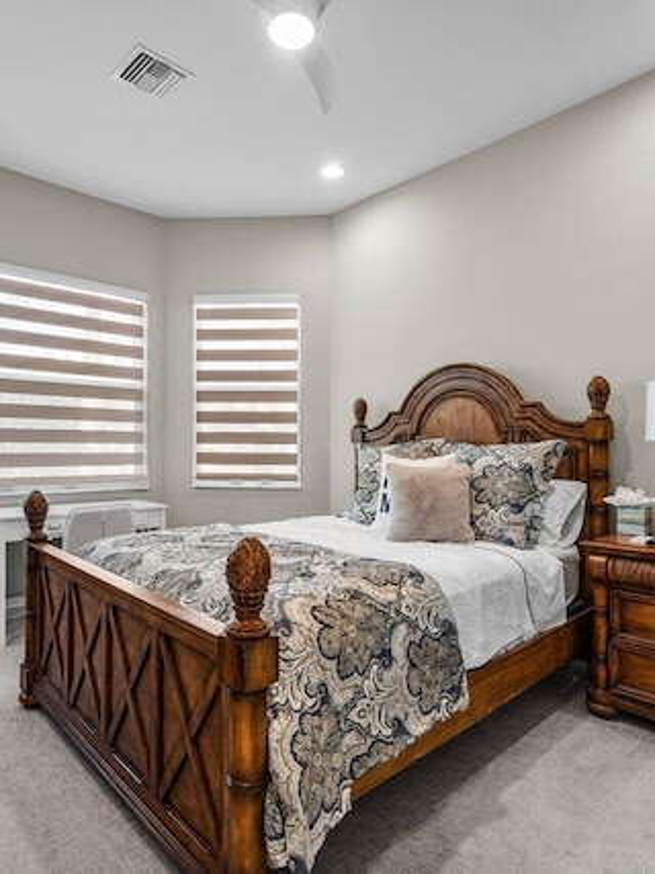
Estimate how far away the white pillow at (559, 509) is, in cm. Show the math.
Endpoints: (567, 480), (558, 548)
Actual size ≈ 35.0 cm
Size in pixels = √((567 - 558)² + (548 - 480)²) = 69 px
Focal length ≈ 590 px
Depth = focal length · actual size / size in pixels = 590 · 35.0 / 69 = 299.3 cm
